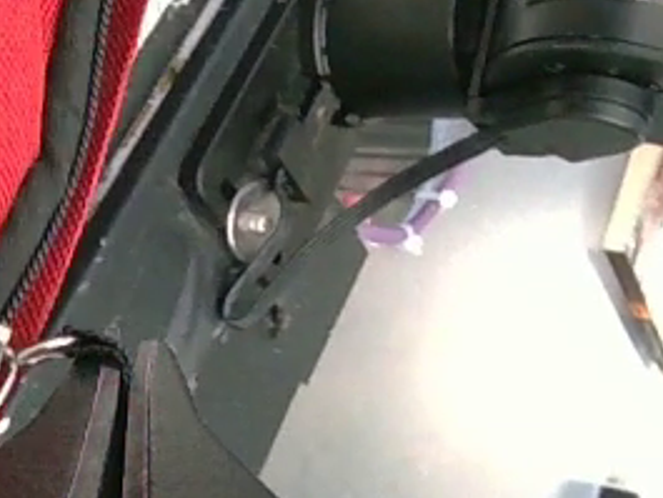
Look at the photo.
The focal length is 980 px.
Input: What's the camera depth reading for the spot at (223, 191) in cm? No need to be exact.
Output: 33
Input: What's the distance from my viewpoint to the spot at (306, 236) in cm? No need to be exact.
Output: 37
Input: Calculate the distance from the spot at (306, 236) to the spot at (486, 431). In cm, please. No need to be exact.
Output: 23
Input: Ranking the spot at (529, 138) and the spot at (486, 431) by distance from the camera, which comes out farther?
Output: spot at (486, 431)
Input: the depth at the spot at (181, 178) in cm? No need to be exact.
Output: 32
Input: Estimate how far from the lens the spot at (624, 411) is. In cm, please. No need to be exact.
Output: 76
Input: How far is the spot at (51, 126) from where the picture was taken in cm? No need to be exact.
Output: 18
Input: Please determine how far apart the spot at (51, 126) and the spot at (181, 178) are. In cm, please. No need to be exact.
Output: 14
